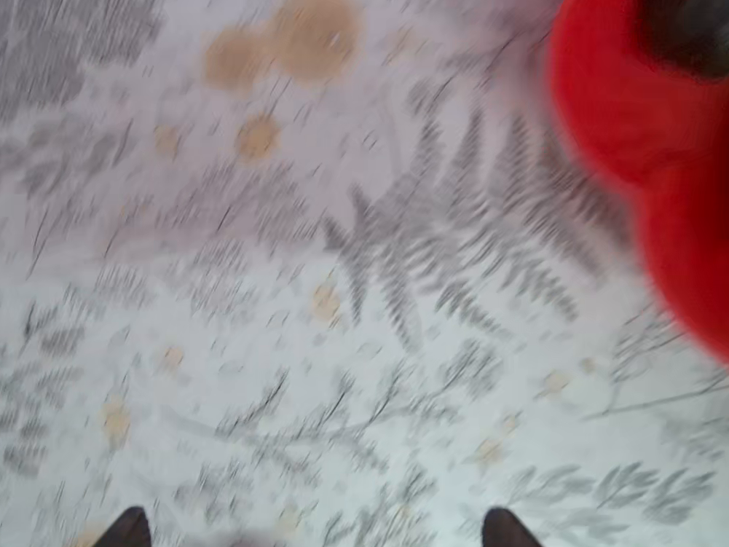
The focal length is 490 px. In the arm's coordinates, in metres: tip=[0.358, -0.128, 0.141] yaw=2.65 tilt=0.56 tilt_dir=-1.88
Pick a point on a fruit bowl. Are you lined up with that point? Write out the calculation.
Fruit bowl: pixel (653, 127)
Spot straight below the gripper: (353, 389)
Error right in the picture ≈ 0.123 m
Error up in the picture ≈ 0.103 m
Picture right, in the arm's axes = (cos(yaw), sin(yaw)) = (cos(2.65), sin(2.65)) = (-0.882, 0.472)
Picture up, in the arm's axes = (-sin(yaw), cos(yaw)) = (-0.472, -0.882)
Move = error right * picture right + error up * picture up = 0.123 * (-0.882, 0.472) + 0.103 * (-0.472, -0.882) = (-0.157, -0.033) m
New position = tip + move = (0.358, -0.128) + (-0.157, -0.033) = (0.201, -0.161) m
Distance to move = sqrt((-0.157)^2 + (-0.033)^2) = 0.160 m
Lined up (within 0.02 m)? 0.160 >= 0.02, so no
